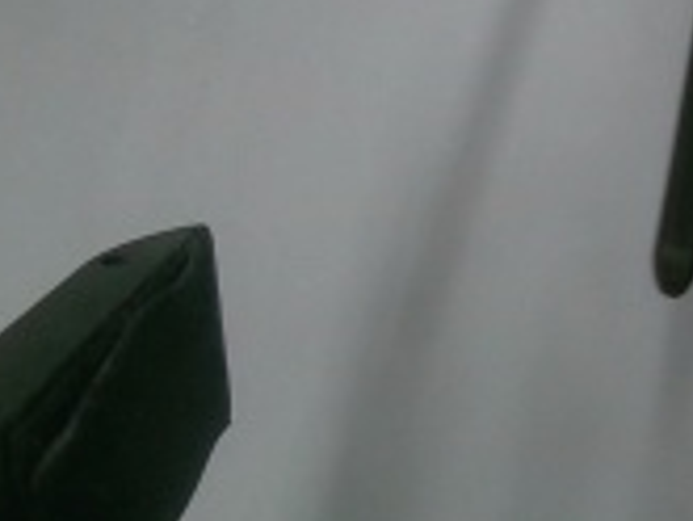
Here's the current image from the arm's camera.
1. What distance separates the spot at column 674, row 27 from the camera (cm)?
15.6 centimetres
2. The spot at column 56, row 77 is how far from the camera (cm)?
16.8 centimetres
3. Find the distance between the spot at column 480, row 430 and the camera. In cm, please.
15.1 centimetres
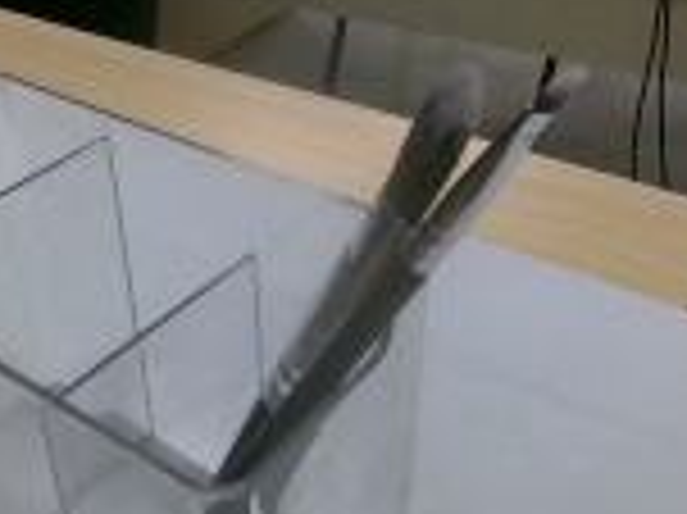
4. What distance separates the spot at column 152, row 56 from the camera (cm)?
53.6 centimetres
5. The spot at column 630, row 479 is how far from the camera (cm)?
26.1 centimetres
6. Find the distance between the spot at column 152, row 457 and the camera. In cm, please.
15.2 centimetres
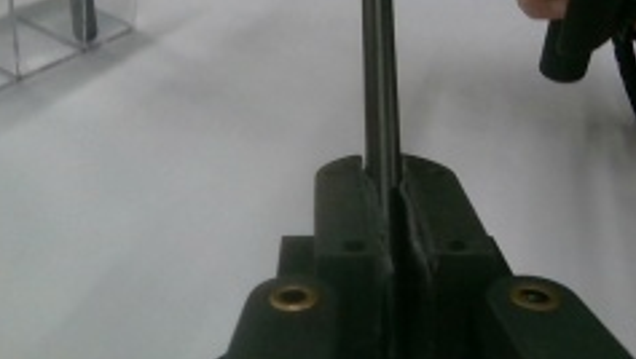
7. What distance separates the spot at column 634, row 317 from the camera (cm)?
23.9 centimetres
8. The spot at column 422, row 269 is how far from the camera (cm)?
7.9 centimetres
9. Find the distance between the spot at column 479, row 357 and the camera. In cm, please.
7.6 centimetres
